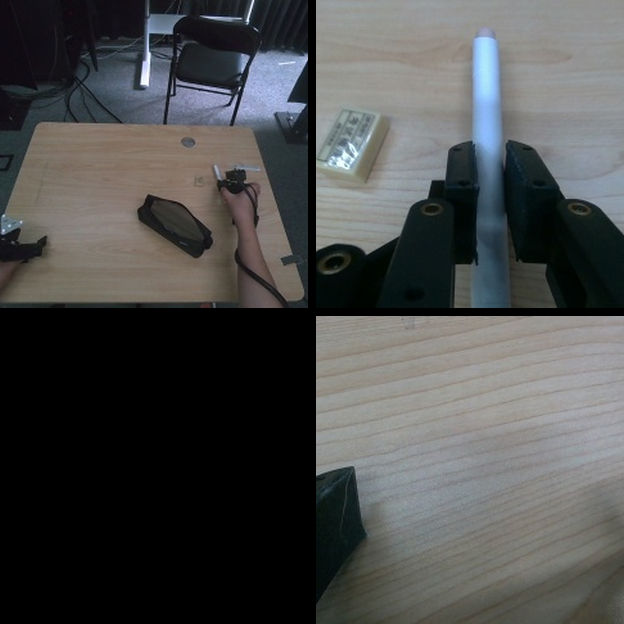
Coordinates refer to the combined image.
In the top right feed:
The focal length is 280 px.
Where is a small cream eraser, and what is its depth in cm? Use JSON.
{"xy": [351, 141], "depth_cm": 12.5}
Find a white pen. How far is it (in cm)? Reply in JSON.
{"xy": [487, 96], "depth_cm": 11.7}
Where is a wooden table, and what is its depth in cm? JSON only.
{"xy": [606, 77], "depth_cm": 14.1}
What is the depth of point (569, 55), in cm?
15.0
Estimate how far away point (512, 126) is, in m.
0.134
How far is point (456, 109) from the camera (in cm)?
14.2
